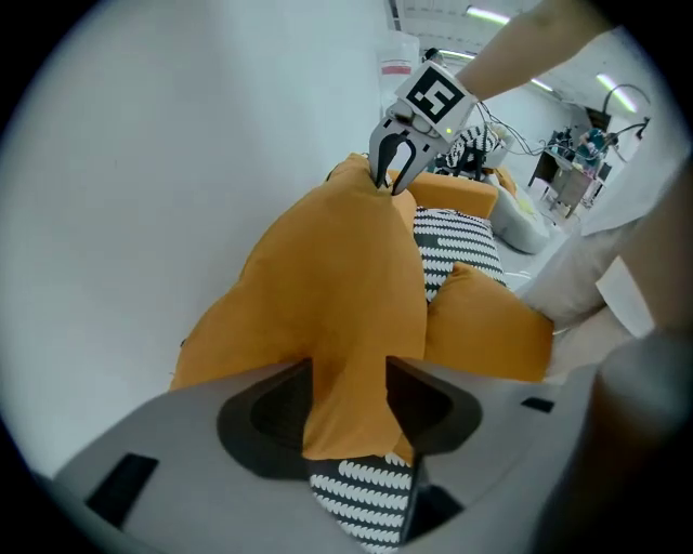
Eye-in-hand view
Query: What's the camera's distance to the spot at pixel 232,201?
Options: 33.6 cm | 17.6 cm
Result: 17.6 cm
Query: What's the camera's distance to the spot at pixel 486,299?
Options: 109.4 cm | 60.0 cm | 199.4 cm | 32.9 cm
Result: 32.9 cm
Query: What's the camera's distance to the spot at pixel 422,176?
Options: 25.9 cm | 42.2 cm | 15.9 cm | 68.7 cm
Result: 68.7 cm
